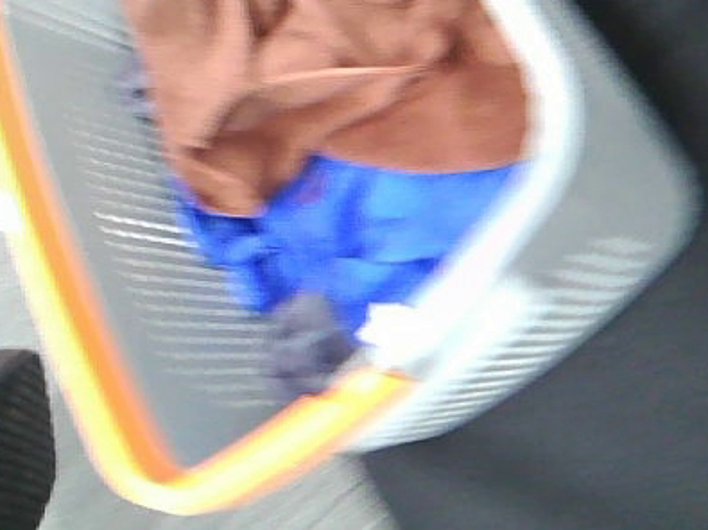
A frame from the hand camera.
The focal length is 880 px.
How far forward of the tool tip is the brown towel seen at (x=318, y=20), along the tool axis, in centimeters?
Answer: 40.0 centimeters.
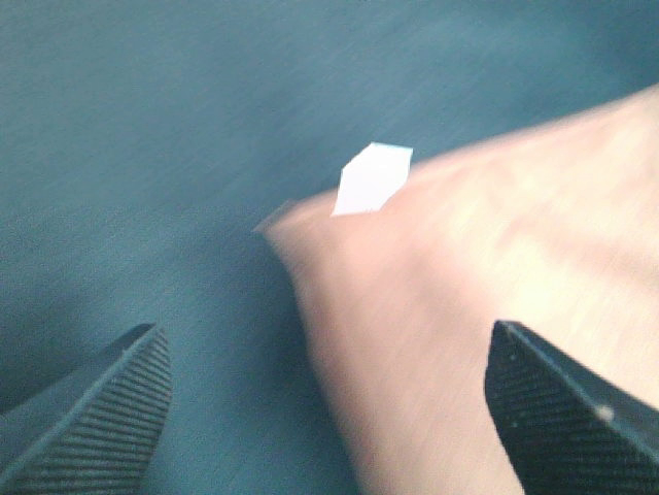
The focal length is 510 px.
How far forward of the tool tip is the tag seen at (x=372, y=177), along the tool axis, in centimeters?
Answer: 21.5 centimeters.
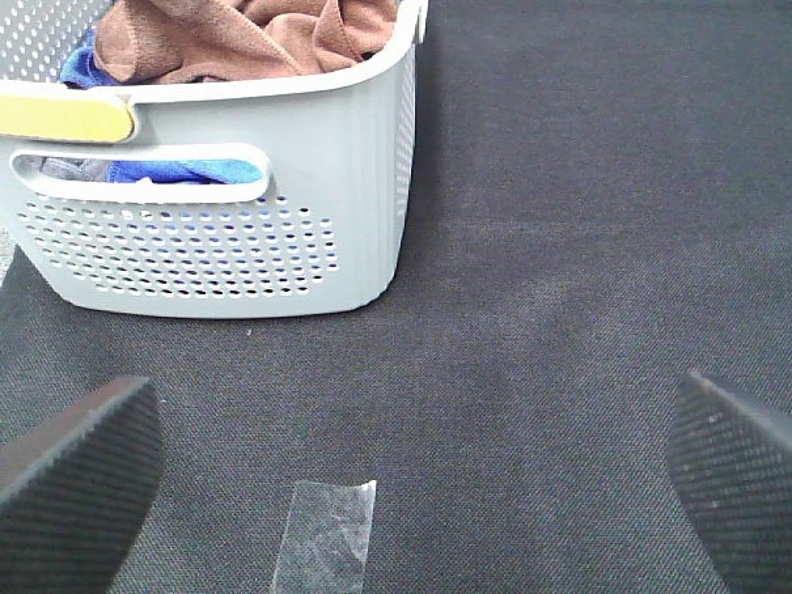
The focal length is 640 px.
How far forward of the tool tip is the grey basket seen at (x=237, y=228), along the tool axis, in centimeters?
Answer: 22.6 centimeters.
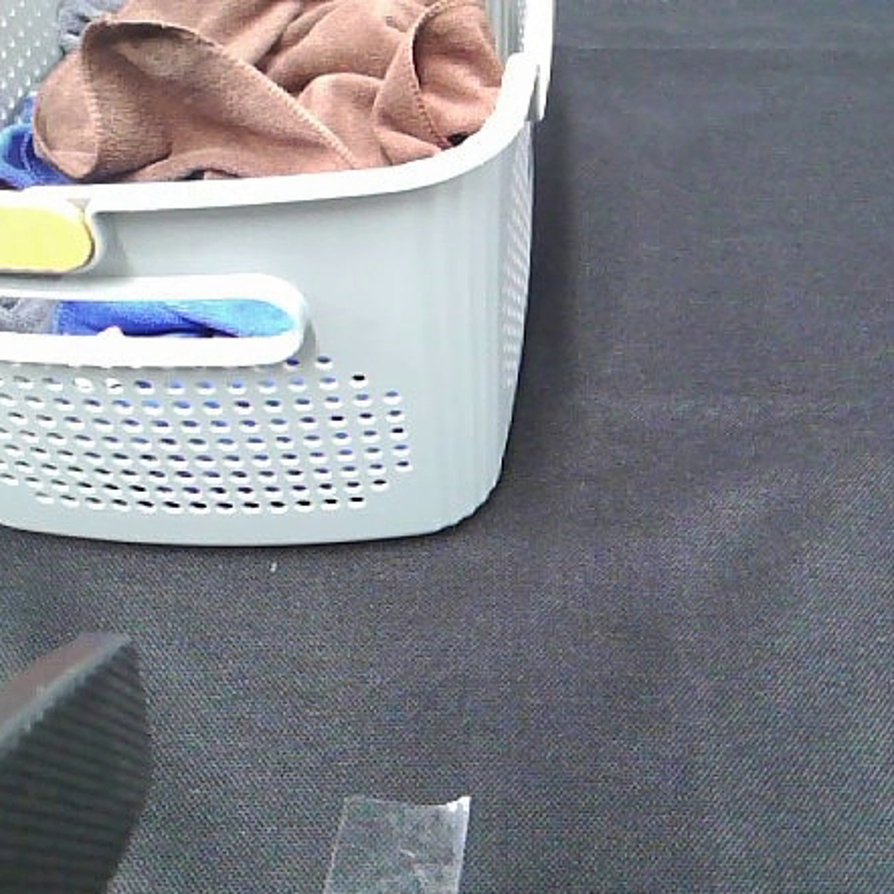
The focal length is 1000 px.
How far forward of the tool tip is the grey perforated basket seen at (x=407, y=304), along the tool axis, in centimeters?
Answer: 21.0 centimeters.
